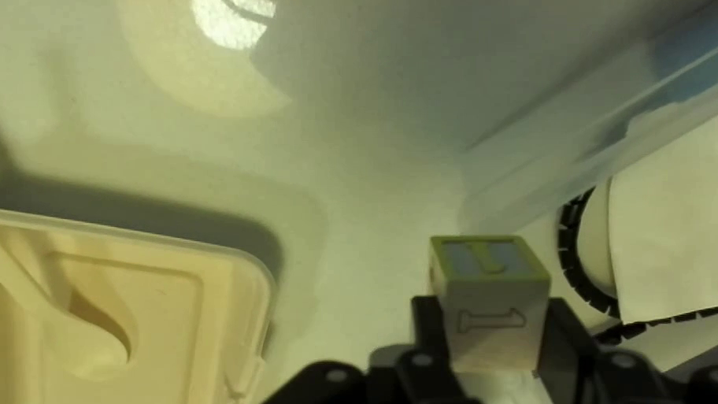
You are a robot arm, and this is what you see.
the cube breadth (mm):
30
